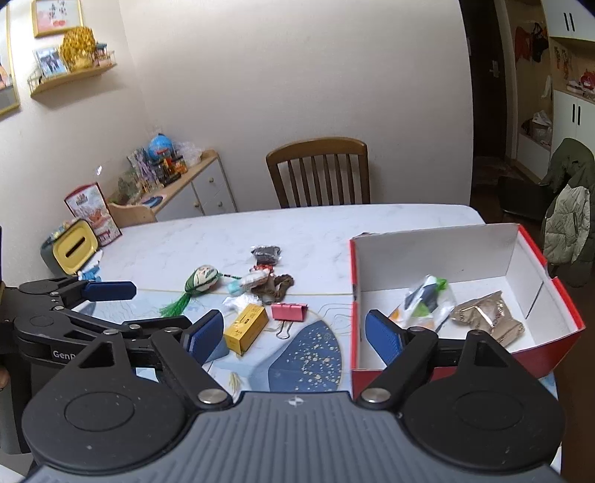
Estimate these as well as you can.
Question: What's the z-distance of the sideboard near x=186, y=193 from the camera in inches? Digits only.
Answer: 43.0

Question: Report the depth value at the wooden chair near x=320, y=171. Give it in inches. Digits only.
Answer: 49.3

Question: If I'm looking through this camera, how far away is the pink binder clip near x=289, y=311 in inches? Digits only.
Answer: 16.6

